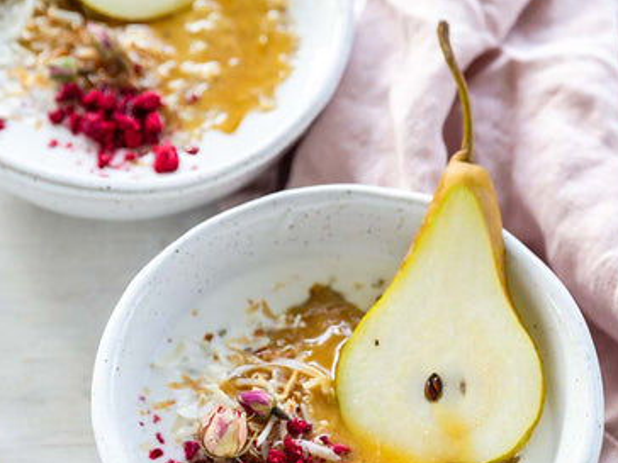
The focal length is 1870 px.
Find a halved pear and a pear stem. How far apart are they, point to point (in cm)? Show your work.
Halved pear: pixel (445, 340), depth ≈ 55.8 cm
Pear stem: pixel (459, 87), depth ≈ 56.0 cm
Difference across the image ≈ 7.6 cm
Depth difference = 56.0 - 55.8 = 0.2 cm
Total distance = √(difference across the image² + depth difference²) = √(7.6² + 0.2²) = 7.6 cm
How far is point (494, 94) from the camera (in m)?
0.639
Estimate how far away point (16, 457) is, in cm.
59.1
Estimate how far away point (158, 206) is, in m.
0.605
